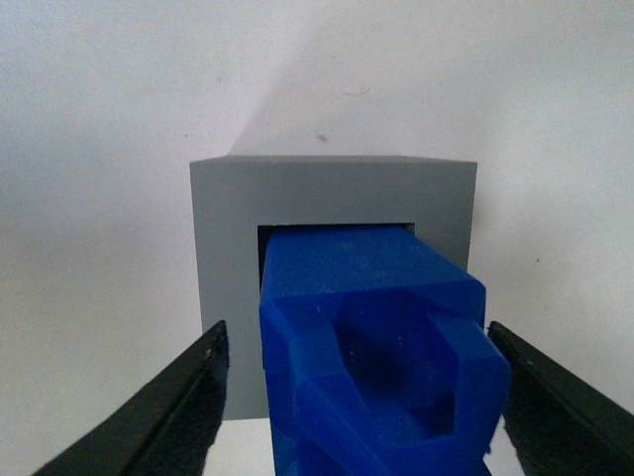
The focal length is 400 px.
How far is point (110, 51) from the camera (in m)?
0.182
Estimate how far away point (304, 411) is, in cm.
6.5
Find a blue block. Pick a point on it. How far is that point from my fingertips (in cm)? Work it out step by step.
Where the fingertips would meet: at (348, 331), depth ≈ 10.0 cm
Blue block: at (388, 377), depth ≈ 8.1 cm
Forward = object depth − fingertip depth = 8.1 − 10.0 = -1.9 cm
Right of the fingertips ≈ 0.7 cm
Down from the fingertips ≈ 0.5 cm
Total distance = √(forward² + right² + down²) = √((-1.9)² + 0.7² + 0.5²) = 2.1 cm
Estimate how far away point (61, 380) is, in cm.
21.0
